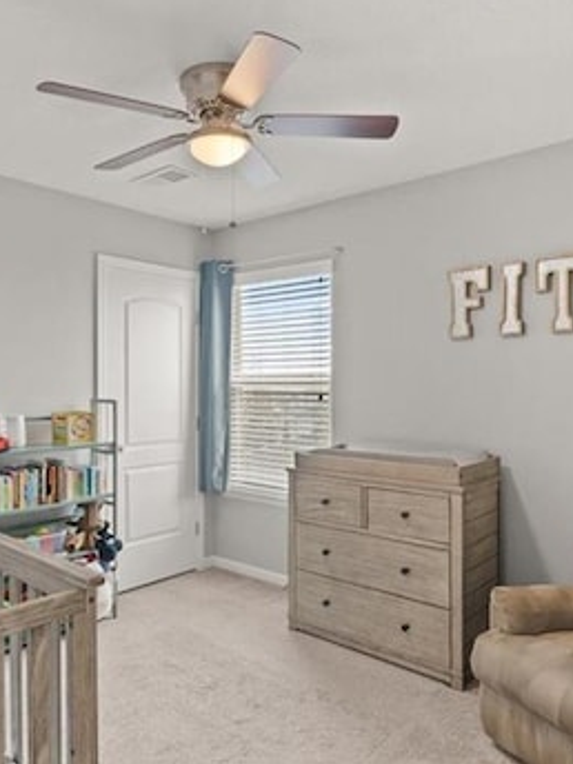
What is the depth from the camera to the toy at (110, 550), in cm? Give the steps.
Opposite edges: (111, 523), (104, 571)
Physical size across the line of sight ~ 27.3 cm
Size in pixels = sqrt((111 - 104)**2 + (571 - 523)**2) = 49 px
Focal length ~ 680 px
Distance = focal length * physical size / size in pixels = 680 * 27.3 / 49 = 378.9 cm
